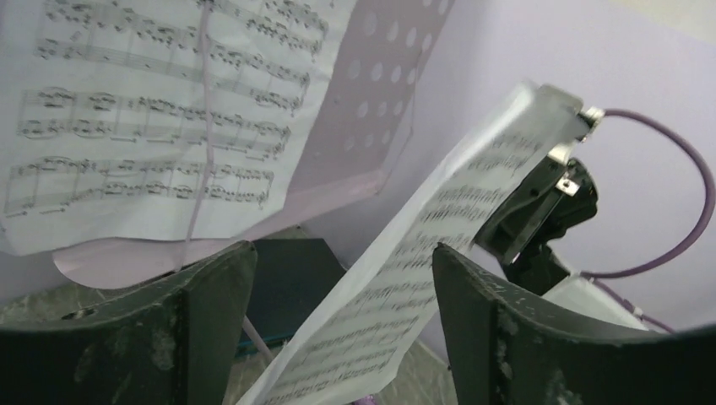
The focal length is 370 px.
How far do the fingertips need to slide left or right to match up with the sheet-music page at column 103, row 114? -> left by 13.3 cm
please estimate depth for the sheet-music page at column 103, row 114 -> 19.7 cm
